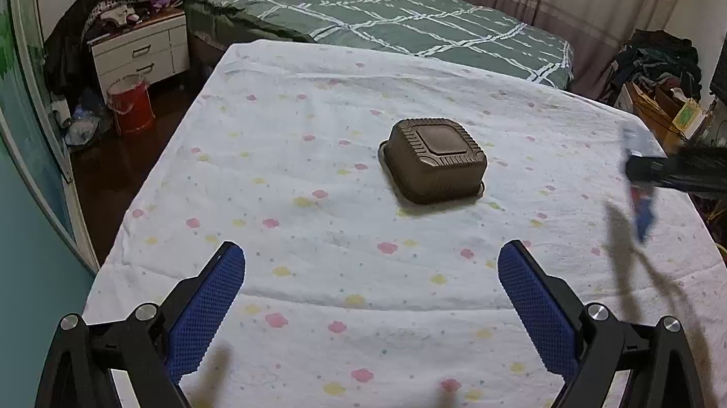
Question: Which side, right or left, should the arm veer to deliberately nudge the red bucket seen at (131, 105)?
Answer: left

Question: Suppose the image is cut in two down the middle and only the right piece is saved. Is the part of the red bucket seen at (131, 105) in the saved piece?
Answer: no

